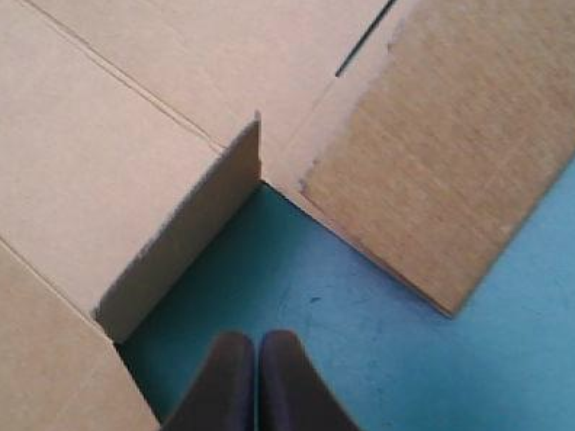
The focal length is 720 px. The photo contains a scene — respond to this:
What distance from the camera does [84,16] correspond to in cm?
37.4

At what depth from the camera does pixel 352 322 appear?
315 mm

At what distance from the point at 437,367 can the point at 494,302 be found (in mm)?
36

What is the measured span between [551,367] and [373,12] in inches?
6.91

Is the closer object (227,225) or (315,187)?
(315,187)

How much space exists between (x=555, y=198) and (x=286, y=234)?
0.115 meters

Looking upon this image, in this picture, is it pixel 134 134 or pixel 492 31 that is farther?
pixel 134 134

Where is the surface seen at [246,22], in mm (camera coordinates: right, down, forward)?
(-21, -96, 355)

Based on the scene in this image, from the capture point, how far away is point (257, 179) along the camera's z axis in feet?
1.083

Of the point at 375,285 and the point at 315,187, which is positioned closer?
the point at 315,187

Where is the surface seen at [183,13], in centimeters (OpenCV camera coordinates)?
(-5.3, -10.3, 36.2)

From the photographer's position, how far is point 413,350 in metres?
0.308

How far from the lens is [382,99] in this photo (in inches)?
10.07

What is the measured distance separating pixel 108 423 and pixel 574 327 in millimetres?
204

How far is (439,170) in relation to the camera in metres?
0.277

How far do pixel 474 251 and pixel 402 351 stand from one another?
5.2 centimetres

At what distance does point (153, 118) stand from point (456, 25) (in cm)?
15.9

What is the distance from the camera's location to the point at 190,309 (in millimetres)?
331

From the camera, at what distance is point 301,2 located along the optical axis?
1.152ft

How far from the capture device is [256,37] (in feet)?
1.154

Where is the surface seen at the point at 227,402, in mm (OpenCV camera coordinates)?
(-8, 24, 94)
